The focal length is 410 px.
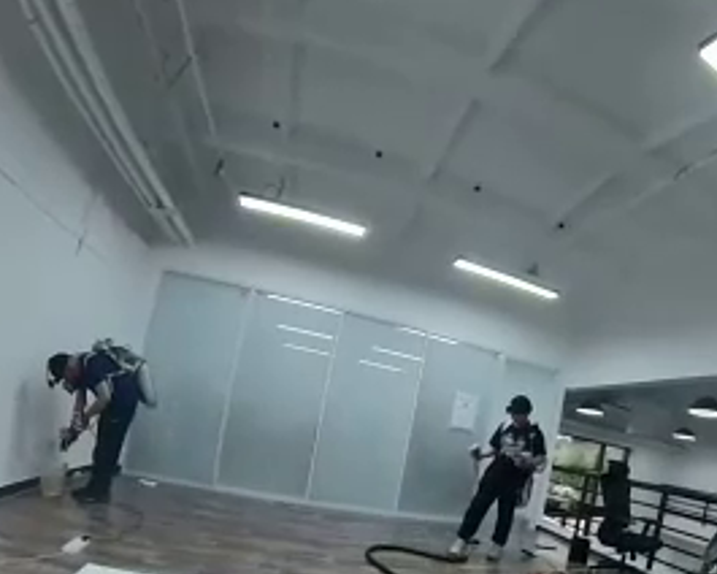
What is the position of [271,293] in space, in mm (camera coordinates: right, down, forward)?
(-973, 58, 4867)

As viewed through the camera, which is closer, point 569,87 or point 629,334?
point 569,87

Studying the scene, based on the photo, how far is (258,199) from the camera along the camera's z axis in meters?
3.910

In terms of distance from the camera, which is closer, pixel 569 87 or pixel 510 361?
pixel 569 87

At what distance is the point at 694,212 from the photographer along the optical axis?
121.96 inches

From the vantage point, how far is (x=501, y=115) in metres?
3.323

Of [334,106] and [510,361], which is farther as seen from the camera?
[510,361]

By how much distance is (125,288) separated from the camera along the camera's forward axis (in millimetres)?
4387

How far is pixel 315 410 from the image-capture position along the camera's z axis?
4.454 metres

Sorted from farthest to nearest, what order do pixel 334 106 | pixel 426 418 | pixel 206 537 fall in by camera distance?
1. pixel 426 418
2. pixel 334 106
3. pixel 206 537

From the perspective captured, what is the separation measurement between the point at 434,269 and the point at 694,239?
2.943 m

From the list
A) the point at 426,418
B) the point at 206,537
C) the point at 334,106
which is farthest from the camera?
the point at 426,418

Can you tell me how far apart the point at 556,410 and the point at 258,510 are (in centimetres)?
380.8

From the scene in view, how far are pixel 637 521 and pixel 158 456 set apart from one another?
5003mm

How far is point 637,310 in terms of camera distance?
12.791 feet

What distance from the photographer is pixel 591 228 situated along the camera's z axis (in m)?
3.961

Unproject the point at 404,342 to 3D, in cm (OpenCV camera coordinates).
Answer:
(52.2, 62.9, 480.4)

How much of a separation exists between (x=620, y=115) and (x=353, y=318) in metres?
3.328

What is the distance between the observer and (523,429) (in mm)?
3199

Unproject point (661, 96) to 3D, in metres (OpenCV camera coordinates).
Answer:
(1.967, -1.524, 2.480)

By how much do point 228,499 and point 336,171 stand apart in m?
3.412

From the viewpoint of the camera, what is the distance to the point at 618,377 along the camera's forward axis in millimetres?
3869

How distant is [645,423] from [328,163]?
5.123 metres
